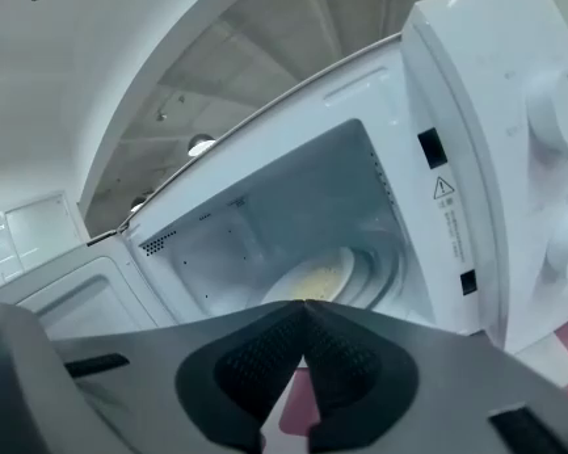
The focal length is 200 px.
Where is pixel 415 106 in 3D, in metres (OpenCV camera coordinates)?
(0.072, -0.065, 0.083)

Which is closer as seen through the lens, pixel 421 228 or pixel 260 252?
pixel 421 228

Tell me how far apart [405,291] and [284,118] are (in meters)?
0.199

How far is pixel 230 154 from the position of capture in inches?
5.20

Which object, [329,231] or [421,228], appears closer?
[421,228]

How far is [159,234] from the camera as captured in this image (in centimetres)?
21.5

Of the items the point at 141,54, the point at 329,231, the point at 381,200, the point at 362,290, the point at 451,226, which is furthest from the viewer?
the point at 141,54

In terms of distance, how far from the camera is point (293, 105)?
10.6cm

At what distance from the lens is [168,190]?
0.166 meters

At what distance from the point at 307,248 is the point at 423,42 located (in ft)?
1.331

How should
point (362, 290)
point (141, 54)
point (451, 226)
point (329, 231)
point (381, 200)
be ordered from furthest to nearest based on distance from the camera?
point (141, 54)
point (329, 231)
point (381, 200)
point (362, 290)
point (451, 226)

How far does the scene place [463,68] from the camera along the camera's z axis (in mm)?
46

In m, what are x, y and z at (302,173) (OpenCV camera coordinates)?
(0.035, -0.103, 0.372)

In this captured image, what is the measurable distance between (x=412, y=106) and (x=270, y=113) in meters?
0.085

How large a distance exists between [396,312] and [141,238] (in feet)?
0.948

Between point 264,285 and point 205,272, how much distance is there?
114 millimetres

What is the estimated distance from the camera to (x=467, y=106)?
0.176 ft

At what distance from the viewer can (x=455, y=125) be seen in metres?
0.067

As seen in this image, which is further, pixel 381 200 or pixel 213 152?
pixel 381 200

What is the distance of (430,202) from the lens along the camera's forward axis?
0.326ft

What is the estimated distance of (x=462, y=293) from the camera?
0.373ft

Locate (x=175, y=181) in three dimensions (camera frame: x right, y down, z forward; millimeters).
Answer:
(-95, -37, 159)

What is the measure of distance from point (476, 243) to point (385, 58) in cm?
12.5
